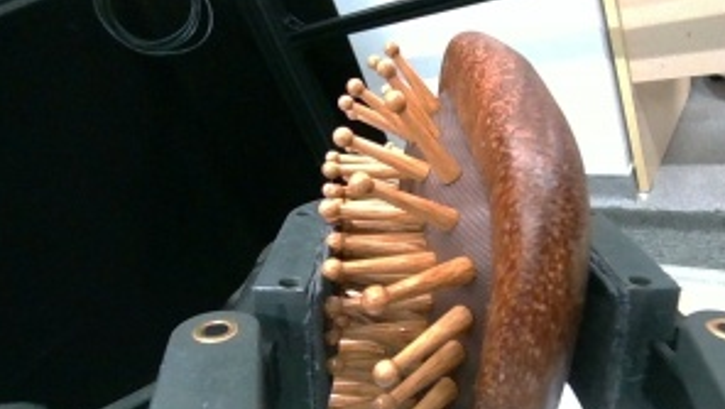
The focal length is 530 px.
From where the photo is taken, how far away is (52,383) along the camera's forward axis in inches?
48.92

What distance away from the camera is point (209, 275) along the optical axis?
151.1 cm

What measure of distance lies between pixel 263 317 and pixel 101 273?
1.365 metres

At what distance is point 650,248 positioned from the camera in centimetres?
124.0

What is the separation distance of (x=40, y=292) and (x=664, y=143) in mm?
1640

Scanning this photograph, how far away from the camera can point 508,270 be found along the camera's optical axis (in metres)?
0.072

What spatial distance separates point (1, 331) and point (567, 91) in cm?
140.4

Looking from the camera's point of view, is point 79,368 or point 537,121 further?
point 79,368

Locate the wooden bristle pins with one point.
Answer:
(390,282)

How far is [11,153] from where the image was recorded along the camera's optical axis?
1.142 m

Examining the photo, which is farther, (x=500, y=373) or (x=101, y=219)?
(x=101, y=219)

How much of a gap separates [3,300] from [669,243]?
1.492m

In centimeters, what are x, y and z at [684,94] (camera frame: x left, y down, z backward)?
(-101.2, -34.6, -161.0)

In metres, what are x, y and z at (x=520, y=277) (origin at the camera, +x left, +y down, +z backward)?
(-0.021, 0.010, -0.071)

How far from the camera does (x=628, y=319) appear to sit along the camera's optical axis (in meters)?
0.077

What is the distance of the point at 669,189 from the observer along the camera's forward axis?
1.367 m

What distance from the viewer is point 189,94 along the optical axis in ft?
4.657

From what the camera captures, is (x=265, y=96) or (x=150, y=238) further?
(x=265, y=96)
